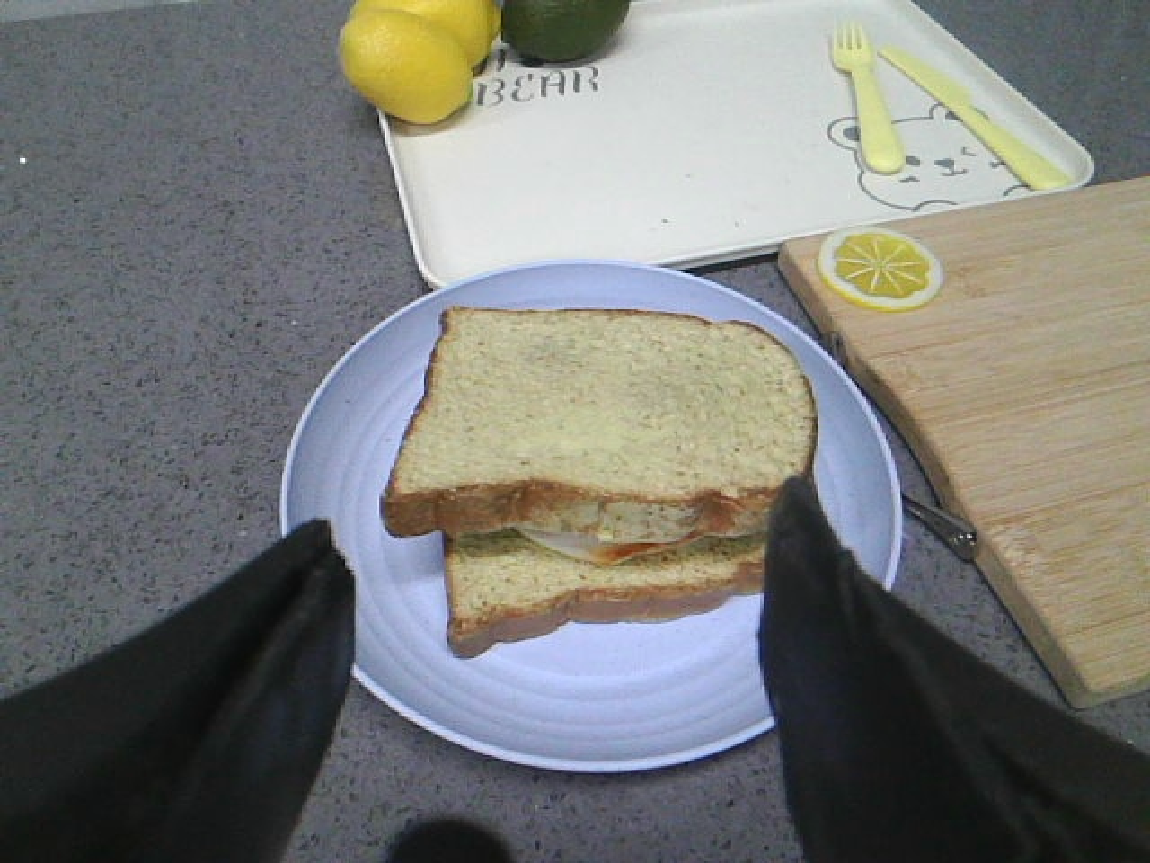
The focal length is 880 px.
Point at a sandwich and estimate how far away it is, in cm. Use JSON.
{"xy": [597, 457], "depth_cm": 28.5}
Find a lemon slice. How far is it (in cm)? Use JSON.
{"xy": [881, 268], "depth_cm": 41.6}
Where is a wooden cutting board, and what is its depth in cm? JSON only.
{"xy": [1012, 382], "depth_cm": 37.5}
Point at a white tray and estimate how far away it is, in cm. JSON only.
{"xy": [689, 148], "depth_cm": 51.4}
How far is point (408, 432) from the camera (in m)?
0.296
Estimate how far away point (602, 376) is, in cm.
32.0
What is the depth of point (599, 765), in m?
0.259
